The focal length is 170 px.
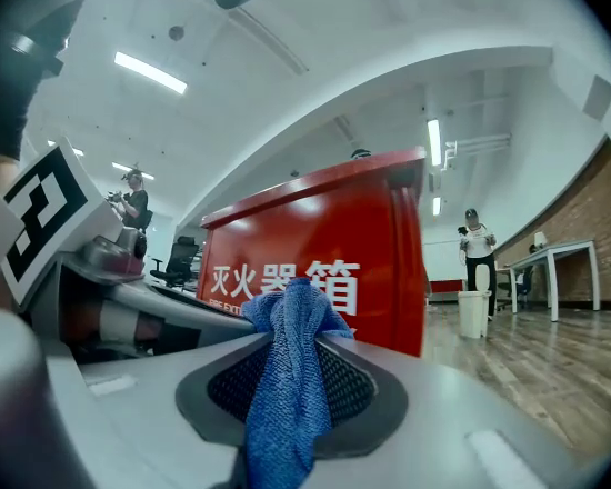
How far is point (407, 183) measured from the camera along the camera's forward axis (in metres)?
0.135

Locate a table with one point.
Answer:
[553, 290]

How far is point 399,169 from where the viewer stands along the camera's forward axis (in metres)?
0.129

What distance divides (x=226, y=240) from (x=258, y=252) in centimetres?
8.3

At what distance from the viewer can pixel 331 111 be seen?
1.468 metres

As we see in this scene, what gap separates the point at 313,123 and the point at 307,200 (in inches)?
75.96

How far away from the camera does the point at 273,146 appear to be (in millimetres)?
1955

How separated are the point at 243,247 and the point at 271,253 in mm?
53

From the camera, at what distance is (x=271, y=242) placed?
19.1cm

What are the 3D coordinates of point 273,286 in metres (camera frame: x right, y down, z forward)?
(-0.034, 0.044, 0.172)

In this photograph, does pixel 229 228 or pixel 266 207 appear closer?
pixel 266 207

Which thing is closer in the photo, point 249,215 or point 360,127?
point 249,215

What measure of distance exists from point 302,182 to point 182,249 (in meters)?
3.148

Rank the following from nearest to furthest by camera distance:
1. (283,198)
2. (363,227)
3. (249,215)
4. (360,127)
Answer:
(363,227)
(283,198)
(249,215)
(360,127)

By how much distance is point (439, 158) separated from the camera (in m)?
2.522

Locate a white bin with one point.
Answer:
(474, 313)

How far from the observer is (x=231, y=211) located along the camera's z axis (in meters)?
0.243

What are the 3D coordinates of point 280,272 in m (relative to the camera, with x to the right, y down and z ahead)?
(-0.026, 0.030, 0.174)

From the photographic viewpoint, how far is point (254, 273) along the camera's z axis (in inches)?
7.52
